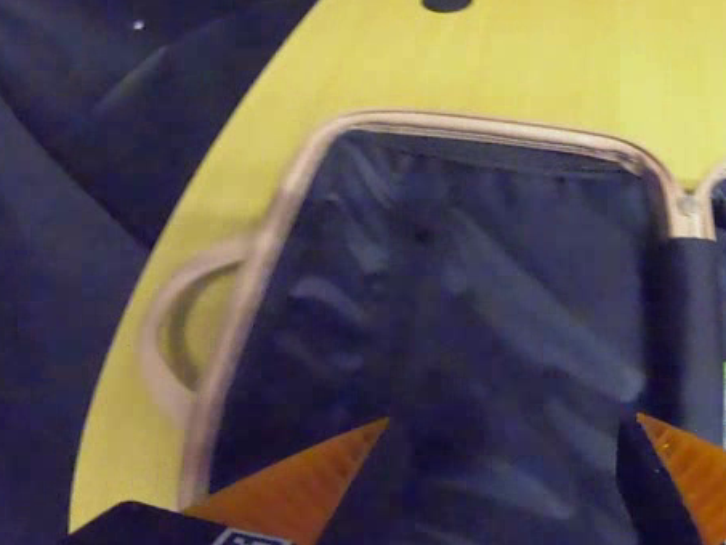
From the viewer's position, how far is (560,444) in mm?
205

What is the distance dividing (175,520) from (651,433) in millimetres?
118

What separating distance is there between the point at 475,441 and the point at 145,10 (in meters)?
0.585

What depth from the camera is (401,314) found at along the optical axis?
0.824 feet

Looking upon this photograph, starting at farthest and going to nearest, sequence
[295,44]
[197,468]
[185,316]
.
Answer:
[295,44], [185,316], [197,468]

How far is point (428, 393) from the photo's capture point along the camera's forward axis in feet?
0.753

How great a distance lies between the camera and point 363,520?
0.102 m

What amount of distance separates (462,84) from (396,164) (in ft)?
0.444

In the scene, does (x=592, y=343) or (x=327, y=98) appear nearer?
(x=592, y=343)

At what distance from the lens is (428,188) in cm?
27.1

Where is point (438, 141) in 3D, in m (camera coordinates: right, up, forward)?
(0.039, 0.080, 0.267)

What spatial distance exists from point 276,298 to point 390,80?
0.226 metres

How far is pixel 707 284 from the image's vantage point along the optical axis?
0.194 metres

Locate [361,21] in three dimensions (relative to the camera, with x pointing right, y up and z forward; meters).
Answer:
(-0.014, 0.254, 0.417)

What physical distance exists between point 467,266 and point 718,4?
1.442ft

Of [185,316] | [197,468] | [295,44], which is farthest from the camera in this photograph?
[295,44]

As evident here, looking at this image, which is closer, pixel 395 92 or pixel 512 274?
pixel 512 274

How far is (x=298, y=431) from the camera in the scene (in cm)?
22.7

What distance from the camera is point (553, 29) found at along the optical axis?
0.376 meters

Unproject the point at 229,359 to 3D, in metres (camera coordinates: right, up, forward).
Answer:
(-0.065, -0.047, 0.236)

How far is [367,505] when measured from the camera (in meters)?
0.108

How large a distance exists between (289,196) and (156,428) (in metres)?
0.167

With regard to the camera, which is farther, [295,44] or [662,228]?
[295,44]
